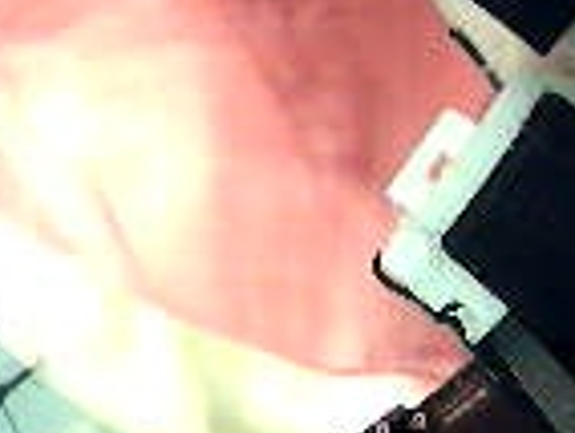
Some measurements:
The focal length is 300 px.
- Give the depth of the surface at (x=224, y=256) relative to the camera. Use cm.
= 16.0
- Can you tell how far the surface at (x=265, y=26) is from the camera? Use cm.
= 11.8
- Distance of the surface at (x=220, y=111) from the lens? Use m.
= 0.135
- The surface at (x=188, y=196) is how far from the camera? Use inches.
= 6.1
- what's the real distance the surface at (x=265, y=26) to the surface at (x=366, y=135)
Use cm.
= 6.3
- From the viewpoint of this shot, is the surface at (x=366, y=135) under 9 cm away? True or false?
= False.
